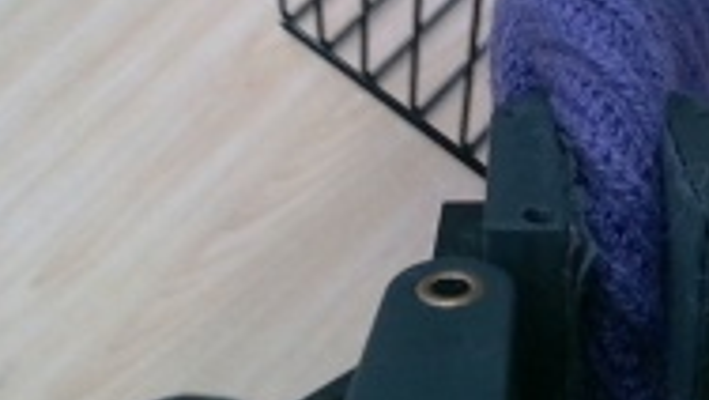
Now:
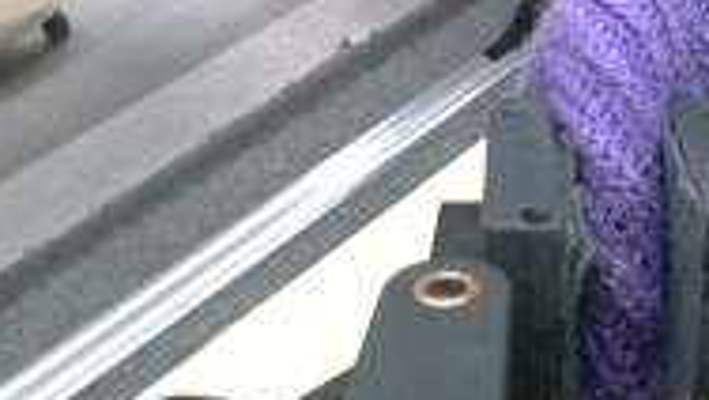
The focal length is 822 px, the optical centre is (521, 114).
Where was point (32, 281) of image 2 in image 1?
hidden
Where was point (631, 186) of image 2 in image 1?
moved
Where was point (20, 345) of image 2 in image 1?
hidden
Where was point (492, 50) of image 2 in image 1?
out of view
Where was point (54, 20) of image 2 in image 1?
out of view
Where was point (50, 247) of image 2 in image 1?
hidden
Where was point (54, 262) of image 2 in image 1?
hidden
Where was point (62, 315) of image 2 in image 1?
hidden
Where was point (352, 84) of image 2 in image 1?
out of view
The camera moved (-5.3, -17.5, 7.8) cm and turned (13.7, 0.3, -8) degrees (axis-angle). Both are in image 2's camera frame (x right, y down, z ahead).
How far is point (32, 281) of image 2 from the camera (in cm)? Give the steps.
Same point in image 1: hidden, so can't triangulate
Depth ~ 123.0 cm
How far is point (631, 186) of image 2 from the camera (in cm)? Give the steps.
Same point in image 1: it moved, so can't triangulate
Depth ~ 9.4 cm
